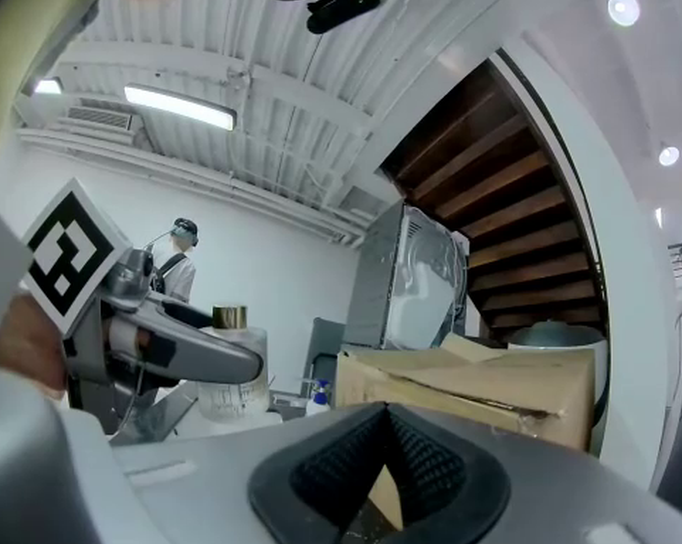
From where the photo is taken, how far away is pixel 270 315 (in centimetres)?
250.6

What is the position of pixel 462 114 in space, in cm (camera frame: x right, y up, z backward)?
(76.1, 111.4, -116.2)

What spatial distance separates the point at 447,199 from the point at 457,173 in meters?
0.312

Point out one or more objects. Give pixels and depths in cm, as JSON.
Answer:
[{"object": "bottle", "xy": [228, 322], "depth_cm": 17.7}]

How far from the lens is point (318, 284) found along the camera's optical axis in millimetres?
2816

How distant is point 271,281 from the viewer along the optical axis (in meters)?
2.618

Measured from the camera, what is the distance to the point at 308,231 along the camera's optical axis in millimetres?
2936

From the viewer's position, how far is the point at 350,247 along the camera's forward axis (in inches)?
122.65

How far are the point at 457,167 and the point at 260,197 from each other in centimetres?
200.8

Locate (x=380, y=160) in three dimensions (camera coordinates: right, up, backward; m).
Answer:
(0.304, 0.948, -1.724)

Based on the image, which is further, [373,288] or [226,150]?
[226,150]

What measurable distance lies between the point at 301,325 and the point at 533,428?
2625 mm

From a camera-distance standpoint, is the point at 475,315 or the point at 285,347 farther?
the point at 285,347

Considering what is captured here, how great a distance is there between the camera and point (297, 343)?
251.5cm

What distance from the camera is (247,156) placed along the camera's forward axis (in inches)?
95.83

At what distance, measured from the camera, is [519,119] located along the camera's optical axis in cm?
93.3

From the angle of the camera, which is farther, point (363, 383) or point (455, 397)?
point (363, 383)

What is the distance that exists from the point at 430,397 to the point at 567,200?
1.612 metres
